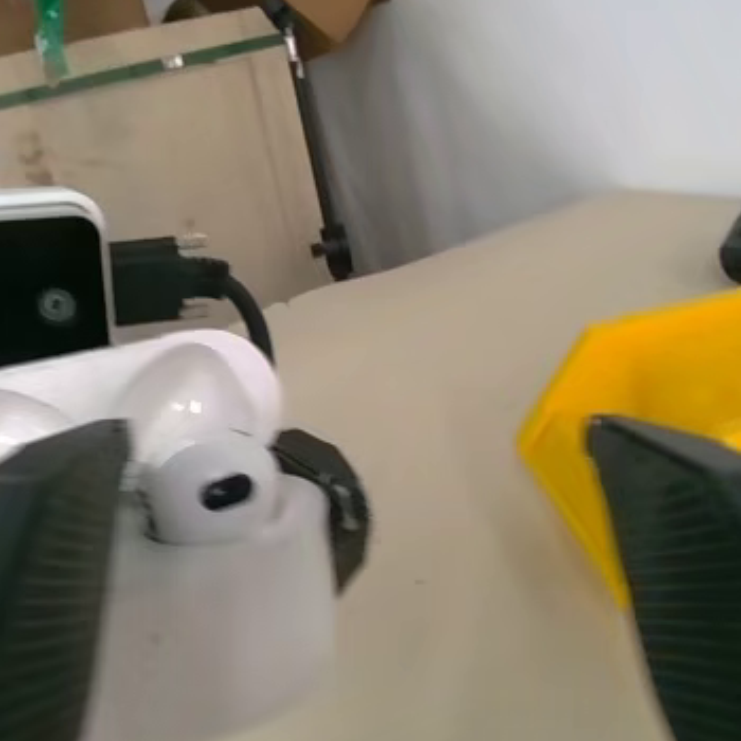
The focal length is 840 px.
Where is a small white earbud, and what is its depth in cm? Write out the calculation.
Position in the image: (210, 490)
Endpoints: (200, 438), (226, 542)
Size in the image = √((226 - 200)² + (542 - 438)²) = 107 px
Real size ≈ 1.4 cm
Depth = focal length × real size / size in the image = 840 × 1.4 / 107 = 11.0 cm
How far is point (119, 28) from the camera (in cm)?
100.8
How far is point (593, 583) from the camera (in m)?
0.328
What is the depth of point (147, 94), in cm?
101.0
